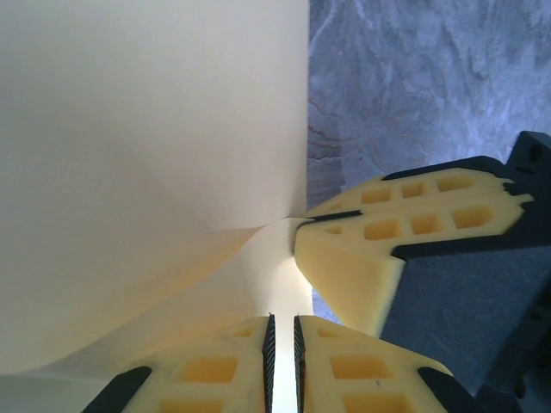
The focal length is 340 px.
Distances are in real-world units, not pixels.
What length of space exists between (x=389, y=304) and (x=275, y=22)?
0.264 ft

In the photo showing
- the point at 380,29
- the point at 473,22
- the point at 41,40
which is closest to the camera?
the point at 41,40

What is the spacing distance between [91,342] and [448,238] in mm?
89

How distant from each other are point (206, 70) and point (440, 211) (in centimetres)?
7.3

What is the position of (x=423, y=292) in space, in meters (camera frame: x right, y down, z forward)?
(0.036, 0.022, 0.085)

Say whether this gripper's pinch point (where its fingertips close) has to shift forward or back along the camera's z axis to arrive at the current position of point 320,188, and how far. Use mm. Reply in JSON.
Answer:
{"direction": "forward", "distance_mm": 31}

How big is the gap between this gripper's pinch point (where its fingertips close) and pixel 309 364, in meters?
0.03

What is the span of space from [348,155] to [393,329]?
6.6 centimetres

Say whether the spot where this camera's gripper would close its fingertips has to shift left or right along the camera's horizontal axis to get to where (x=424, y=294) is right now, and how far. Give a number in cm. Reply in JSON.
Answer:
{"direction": "right", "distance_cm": 3.5}

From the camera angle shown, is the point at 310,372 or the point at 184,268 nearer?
the point at 310,372

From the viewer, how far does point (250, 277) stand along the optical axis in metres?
0.11

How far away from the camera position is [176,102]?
0.08 m

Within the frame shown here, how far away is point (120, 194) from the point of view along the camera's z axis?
0.07 m

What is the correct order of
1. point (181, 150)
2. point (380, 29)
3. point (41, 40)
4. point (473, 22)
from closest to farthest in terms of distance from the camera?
point (41, 40), point (181, 150), point (380, 29), point (473, 22)

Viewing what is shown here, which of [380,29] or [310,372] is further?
[380,29]

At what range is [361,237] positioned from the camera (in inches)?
3.79

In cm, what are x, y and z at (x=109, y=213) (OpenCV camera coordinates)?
(-3.6, 0.1, 7.2)

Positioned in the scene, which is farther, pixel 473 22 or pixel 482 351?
pixel 473 22

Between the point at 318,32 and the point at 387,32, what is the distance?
4.1cm

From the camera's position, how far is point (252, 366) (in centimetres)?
6.3

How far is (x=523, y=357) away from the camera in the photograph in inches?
3.68

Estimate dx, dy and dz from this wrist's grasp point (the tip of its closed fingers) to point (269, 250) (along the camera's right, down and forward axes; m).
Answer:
(-0.005, -0.021, 0.018)

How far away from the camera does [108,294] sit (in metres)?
0.08

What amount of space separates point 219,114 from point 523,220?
0.263ft

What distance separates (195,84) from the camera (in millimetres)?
78

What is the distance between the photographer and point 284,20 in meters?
0.09

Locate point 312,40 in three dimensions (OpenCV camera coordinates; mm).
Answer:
(10, -50, 101)
